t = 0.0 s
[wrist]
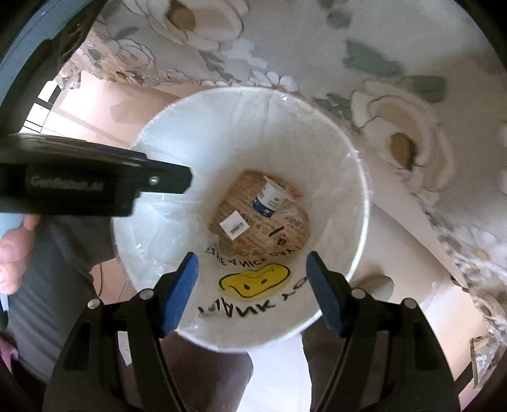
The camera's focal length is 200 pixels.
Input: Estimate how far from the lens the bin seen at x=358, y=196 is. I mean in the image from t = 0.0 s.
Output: 134 millimeters
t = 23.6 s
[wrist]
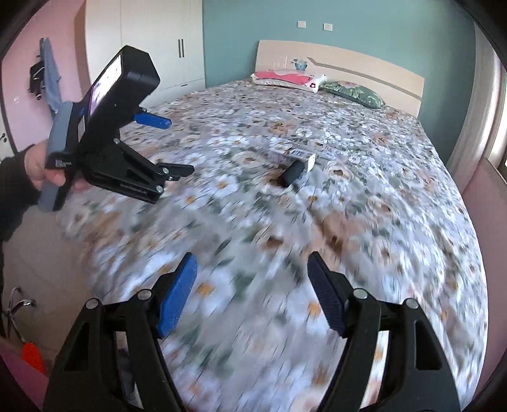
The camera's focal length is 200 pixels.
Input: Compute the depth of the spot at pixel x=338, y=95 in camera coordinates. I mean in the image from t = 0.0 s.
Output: 106 millimeters
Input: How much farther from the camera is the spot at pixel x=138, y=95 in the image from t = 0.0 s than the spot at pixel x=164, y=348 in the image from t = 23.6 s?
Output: 396 millimeters
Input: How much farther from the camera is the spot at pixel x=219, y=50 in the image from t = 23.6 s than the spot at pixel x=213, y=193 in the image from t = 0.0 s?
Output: 1531 millimeters
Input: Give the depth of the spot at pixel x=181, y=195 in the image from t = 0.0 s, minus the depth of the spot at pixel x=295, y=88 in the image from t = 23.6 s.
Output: -1123 millimeters
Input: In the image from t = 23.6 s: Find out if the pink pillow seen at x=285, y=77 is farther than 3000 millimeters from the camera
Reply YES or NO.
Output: NO
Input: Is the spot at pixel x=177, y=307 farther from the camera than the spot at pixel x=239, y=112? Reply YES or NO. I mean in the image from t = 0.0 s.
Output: NO
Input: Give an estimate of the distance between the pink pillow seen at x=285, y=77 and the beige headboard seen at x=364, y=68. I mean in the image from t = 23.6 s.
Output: 798 millimeters
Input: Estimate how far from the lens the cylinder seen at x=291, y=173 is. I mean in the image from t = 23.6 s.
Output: 437 millimeters
